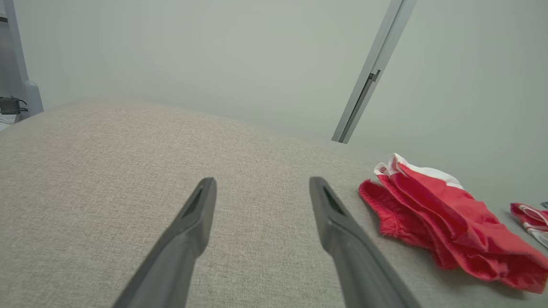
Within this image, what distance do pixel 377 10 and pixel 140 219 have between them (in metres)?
0.59

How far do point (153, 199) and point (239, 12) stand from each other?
451mm

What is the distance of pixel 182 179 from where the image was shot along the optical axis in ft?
0.80

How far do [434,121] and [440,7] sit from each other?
0.920 ft

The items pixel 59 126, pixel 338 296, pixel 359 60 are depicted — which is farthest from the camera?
pixel 359 60

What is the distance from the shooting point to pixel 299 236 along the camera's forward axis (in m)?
0.22

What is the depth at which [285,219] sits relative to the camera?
0.764ft

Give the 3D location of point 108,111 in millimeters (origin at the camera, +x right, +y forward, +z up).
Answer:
(-240, 328, 61)

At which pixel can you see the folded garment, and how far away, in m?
[446, 219], 0.211 m

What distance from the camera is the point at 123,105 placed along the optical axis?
35.5 centimetres

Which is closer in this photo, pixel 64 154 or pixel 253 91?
pixel 64 154

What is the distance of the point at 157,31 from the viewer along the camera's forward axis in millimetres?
511

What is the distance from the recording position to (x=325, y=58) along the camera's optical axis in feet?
1.83

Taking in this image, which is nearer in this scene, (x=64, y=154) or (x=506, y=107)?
(x=64, y=154)

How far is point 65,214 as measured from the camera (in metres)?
0.18

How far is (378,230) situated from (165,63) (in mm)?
561

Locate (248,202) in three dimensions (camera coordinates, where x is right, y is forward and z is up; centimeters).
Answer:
(-2.7, 23.9, -4.9)

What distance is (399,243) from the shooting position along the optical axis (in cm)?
24.3
